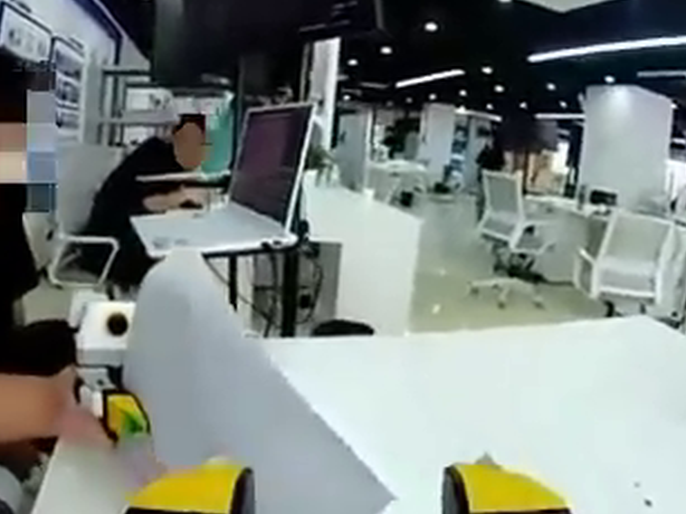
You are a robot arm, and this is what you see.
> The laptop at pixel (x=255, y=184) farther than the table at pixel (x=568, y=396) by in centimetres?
Approximately 35.1 centimetres
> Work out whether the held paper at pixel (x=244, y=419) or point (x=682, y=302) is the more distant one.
Point (x=682, y=302)
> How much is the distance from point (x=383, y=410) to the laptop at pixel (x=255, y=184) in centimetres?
Approximately 57.9 centimetres
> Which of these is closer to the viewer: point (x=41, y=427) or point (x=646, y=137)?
Point (x=41, y=427)
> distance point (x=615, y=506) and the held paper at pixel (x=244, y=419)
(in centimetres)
Approximately 41.2 centimetres
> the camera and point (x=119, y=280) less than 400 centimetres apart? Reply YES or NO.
YES
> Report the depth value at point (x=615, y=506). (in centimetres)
Approximately 38.2 centimetres
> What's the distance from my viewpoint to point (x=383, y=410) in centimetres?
Approximately 57.3 centimetres
